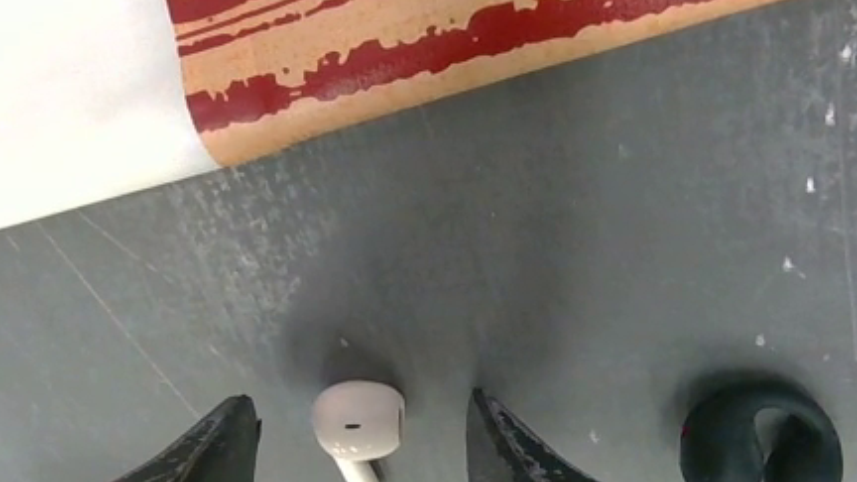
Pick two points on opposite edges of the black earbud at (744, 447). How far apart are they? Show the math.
Real size ≈ 2.6 cm
Edges: (681, 447), (840, 447)
Size in the image = 840 − 681 = 159 px
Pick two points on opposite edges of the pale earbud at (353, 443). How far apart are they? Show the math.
Real size ≈ 1.5 cm
Edges: (320, 443), (399, 443)
Size in the image = 399 − 320 = 79 px
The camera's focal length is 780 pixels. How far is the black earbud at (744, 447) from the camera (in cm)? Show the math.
Distance = focal length × real size / size in the image = 780 × 2.6 / 159 = 12.8 cm
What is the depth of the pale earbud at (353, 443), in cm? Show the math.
Distance = focal length × real size / size in the image = 780 × 1.5 / 79 = 14.8 cm
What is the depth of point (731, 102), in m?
0.116
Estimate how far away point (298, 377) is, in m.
0.158
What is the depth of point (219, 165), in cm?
13.0
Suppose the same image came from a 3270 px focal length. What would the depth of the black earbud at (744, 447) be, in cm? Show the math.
Distance = focal length × real size / size in the image = 3270 × 2.6 / 159 = 53.5 cm
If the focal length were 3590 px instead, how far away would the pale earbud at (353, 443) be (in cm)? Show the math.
Distance = focal length × real size / size in the image = 3590 × 1.5 / 79 = 68.2 cm
